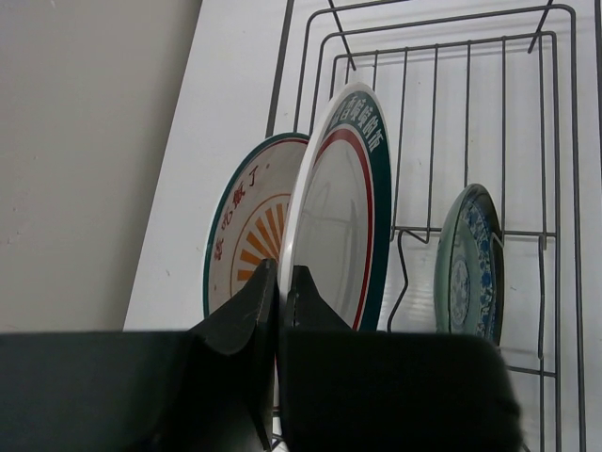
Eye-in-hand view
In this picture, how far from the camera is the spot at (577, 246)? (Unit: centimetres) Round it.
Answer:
31 cm
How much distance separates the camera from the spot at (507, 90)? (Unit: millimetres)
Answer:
358 mm
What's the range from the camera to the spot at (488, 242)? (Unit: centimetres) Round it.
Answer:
30 cm
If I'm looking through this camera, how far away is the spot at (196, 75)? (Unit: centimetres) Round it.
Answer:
50 cm
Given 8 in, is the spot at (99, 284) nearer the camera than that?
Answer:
Nope
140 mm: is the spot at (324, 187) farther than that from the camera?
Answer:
Yep
